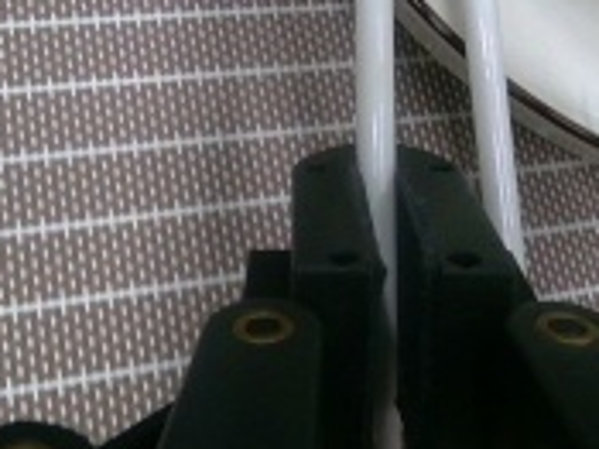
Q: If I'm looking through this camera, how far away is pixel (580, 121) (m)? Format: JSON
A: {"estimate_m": 0.136}
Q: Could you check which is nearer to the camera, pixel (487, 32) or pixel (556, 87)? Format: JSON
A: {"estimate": "pixel (487, 32)"}
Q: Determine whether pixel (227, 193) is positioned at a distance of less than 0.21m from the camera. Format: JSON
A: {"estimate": true}
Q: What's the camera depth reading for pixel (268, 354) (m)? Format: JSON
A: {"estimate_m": 0.066}
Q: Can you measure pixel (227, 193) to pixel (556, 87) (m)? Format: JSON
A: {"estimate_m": 0.066}
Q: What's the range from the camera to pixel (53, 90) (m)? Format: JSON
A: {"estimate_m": 0.131}
